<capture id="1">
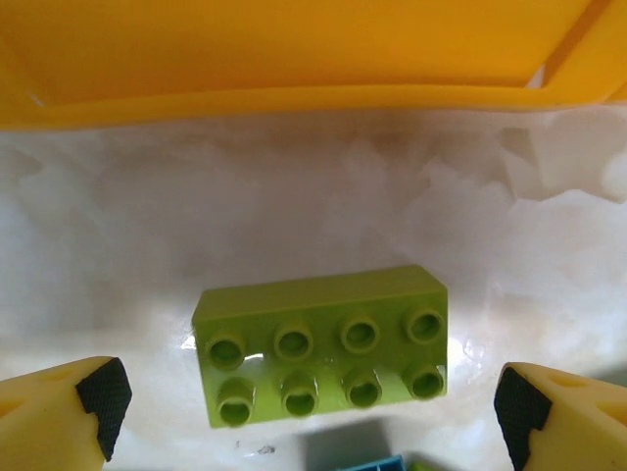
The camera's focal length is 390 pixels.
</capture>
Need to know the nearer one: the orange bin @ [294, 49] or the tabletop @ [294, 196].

orange bin

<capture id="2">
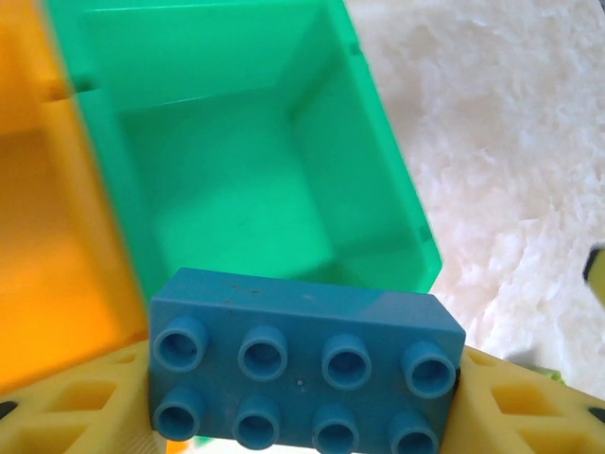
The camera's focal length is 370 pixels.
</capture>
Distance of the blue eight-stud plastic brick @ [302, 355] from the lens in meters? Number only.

0.075

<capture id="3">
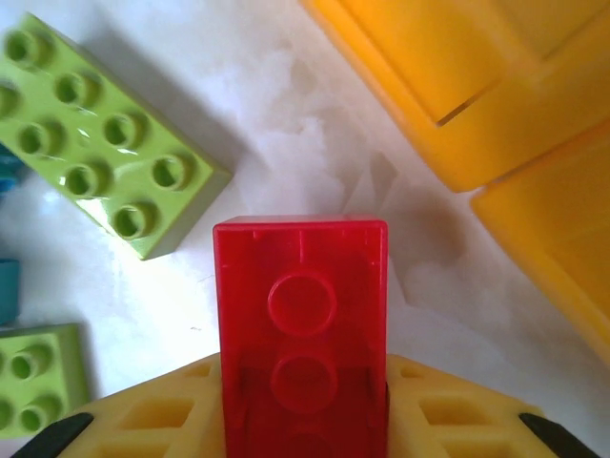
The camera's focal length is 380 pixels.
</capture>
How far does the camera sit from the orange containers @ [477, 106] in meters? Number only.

0.069

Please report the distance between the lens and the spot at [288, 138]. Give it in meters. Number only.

0.112

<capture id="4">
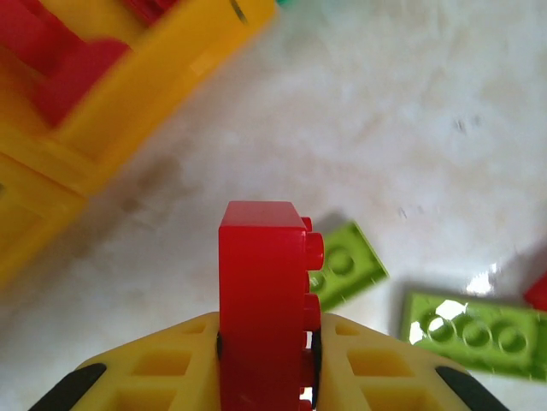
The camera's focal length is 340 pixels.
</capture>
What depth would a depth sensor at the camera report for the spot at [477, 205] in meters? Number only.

0.166

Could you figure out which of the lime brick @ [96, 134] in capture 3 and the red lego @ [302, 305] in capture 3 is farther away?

lime brick

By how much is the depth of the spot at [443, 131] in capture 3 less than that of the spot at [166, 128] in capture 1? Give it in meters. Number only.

0.021

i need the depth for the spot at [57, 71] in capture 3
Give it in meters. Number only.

0.096

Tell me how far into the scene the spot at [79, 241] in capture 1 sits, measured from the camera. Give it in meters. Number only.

0.102

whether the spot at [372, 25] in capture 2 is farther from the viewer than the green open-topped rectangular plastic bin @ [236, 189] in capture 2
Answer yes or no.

Yes.

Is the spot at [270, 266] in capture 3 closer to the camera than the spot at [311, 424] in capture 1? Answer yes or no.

Yes.

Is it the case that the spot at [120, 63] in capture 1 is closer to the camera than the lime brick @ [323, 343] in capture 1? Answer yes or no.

Yes.

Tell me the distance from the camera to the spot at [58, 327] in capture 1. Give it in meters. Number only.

0.108

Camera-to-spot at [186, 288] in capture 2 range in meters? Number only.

0.079

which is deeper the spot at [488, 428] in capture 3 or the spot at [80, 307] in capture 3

spot at [80, 307] in capture 3

